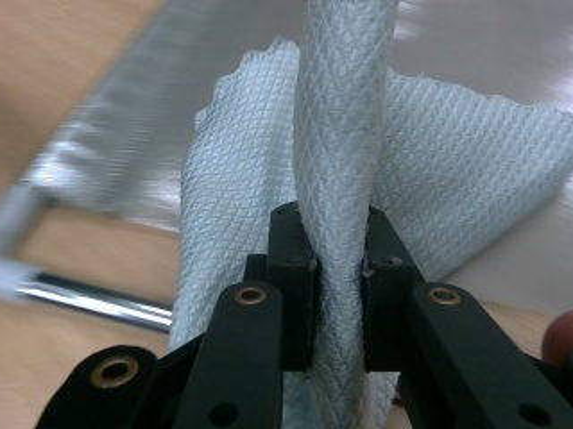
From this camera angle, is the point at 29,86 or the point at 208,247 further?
the point at 29,86

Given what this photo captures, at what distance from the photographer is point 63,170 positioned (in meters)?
0.141

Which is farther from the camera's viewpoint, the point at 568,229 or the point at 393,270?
the point at 568,229

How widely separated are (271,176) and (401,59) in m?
0.114

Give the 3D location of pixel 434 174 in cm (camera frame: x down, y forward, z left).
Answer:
(-1.0, 9.9, -3.8)

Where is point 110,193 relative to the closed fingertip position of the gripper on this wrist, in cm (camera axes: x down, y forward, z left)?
(-1.4, 2.3, 7.2)

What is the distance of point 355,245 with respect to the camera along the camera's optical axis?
81 mm

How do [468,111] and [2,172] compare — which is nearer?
[468,111]

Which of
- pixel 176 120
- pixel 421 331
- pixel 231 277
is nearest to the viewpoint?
pixel 421 331

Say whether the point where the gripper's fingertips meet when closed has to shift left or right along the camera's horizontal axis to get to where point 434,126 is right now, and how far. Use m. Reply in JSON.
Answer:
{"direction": "right", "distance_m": 0.028}

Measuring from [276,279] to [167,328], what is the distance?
3.6 centimetres

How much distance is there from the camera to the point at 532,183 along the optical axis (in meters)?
0.104

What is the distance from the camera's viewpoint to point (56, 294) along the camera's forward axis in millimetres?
115

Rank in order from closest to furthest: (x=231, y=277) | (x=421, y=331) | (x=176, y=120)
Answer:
(x=421, y=331) → (x=231, y=277) → (x=176, y=120)

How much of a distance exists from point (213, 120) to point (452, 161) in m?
0.064

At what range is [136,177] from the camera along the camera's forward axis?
0.457 feet

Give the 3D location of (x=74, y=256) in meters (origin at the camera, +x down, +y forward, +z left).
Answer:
(0.013, 0.122, 0.066)

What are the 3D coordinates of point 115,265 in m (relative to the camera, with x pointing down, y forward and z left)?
(0.016, 0.121, 0.053)

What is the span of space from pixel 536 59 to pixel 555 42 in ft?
0.068

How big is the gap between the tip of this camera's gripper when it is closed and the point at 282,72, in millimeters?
51

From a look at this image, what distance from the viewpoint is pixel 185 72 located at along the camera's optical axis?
17.2cm

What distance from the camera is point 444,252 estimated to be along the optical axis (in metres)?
0.100

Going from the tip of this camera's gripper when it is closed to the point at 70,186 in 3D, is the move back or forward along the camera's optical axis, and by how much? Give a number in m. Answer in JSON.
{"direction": "forward", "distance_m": 0.025}

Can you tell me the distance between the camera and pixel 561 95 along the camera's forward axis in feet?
0.541

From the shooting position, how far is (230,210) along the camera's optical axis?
0.322ft

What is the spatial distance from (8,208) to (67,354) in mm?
59

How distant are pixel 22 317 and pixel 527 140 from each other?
0.150 m
